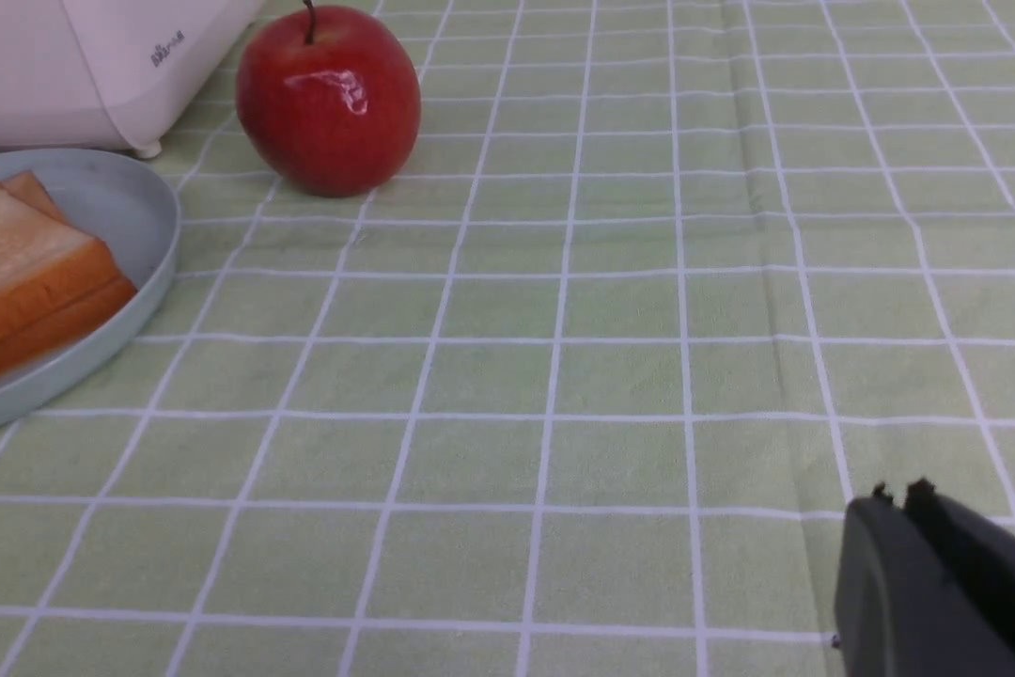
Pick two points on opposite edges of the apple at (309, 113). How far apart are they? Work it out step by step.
Real size ≈ 7.9 cm
Endpoints: (256, 149), (405, 51)
Apparent size = √((405 - 256)² + (149 - 51)²) = 178 px
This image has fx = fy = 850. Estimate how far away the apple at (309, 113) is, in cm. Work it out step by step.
Distance from the camera = focal length × real size / apparent size = 850 × 7.9 / 178 = 37.7 cm
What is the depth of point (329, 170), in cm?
38.0
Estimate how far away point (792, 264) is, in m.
0.350
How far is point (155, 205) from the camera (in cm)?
39.1
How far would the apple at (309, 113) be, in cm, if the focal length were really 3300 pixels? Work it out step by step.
Distance from the camera = focal length × real size / apparent size = 3300 × 7.9 / 178 = 146.5 cm
